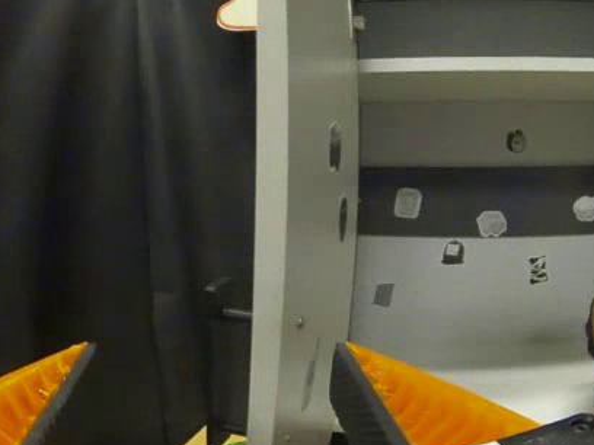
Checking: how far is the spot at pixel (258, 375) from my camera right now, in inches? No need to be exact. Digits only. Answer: 8
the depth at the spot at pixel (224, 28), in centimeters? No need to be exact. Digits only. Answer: 73
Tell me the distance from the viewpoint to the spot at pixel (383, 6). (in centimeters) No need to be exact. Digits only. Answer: 57
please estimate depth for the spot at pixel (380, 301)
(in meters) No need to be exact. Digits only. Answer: 0.67
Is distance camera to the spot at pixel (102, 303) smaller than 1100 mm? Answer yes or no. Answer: Yes.
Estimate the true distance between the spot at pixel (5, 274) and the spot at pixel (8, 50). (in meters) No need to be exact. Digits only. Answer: 0.33
